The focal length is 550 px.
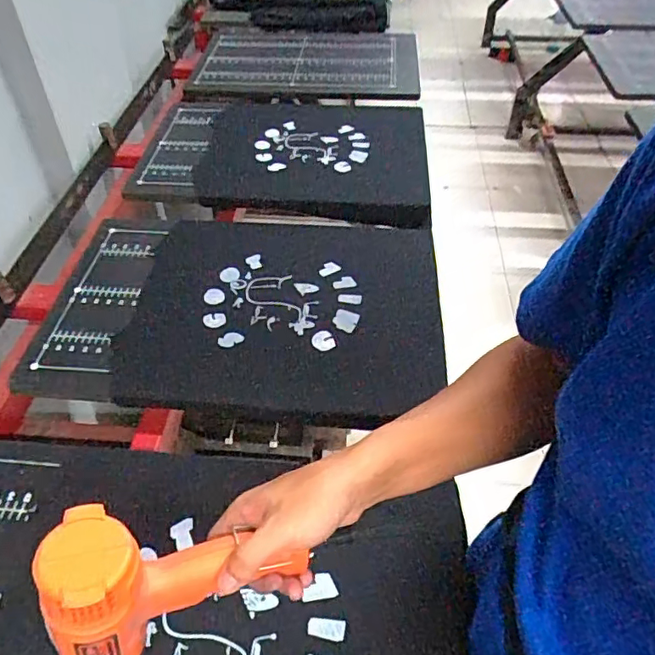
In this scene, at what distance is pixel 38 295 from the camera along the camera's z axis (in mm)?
888

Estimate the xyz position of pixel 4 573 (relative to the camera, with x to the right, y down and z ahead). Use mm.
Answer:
(-342, 260, 561)

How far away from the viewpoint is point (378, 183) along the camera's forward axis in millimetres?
1260

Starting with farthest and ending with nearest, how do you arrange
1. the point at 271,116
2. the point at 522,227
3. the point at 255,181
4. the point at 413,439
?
the point at 522,227
the point at 271,116
the point at 255,181
the point at 413,439

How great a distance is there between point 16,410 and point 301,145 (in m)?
0.80

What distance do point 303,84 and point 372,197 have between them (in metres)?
0.43

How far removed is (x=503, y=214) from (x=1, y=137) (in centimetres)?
214.1

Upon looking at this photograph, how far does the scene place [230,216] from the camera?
115.6 centimetres

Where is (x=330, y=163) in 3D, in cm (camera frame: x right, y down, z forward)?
(0.5, -34.8, 117.2)

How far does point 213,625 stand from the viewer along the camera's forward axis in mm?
533

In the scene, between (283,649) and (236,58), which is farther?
(236,58)

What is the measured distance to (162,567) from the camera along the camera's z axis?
0.39 meters

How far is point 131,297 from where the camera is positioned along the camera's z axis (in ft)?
2.84

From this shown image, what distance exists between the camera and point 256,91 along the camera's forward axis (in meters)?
1.44

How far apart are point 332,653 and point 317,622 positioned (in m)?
0.03

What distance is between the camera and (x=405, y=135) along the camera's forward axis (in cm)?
130.5

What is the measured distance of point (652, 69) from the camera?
1.47m

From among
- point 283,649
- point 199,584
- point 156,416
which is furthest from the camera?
point 156,416

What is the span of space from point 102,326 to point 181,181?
444 millimetres

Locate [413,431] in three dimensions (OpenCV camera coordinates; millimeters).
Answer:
(67, 82, 436)

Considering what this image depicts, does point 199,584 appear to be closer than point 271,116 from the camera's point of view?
Yes

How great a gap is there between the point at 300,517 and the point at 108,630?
0.15m

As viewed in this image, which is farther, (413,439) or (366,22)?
(366,22)
